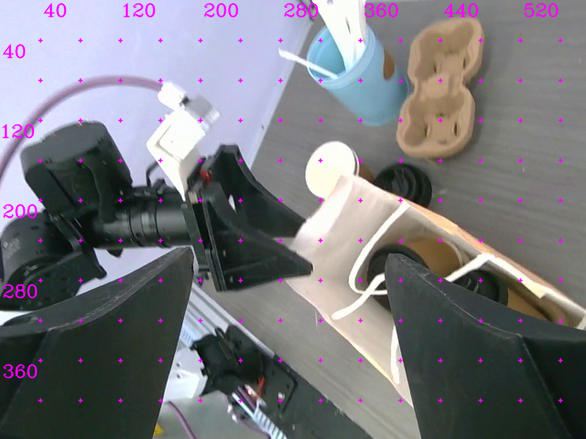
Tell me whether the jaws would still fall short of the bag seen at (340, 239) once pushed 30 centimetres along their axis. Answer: No
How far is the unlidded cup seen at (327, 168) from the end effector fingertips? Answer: Around 41.9 centimetres to the unlidded cup seen at (327, 168).
